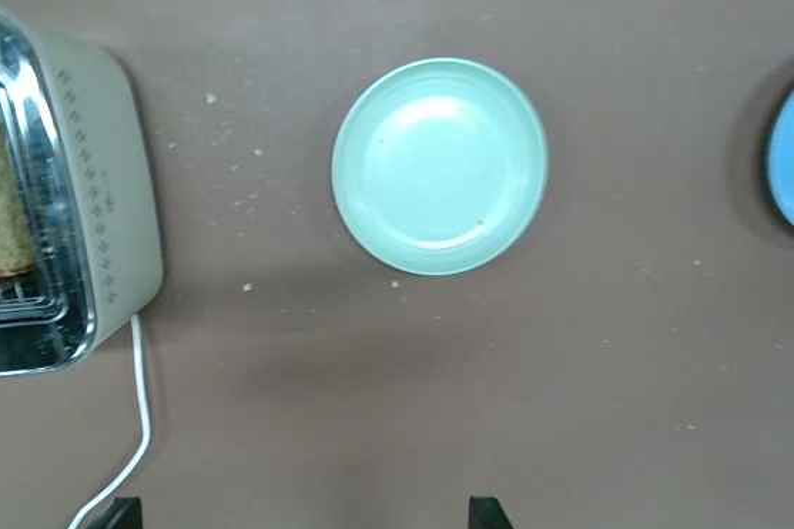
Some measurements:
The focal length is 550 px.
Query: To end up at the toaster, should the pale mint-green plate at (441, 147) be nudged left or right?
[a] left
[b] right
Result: [a] left
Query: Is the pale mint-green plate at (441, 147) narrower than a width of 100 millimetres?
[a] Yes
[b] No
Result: [b] No
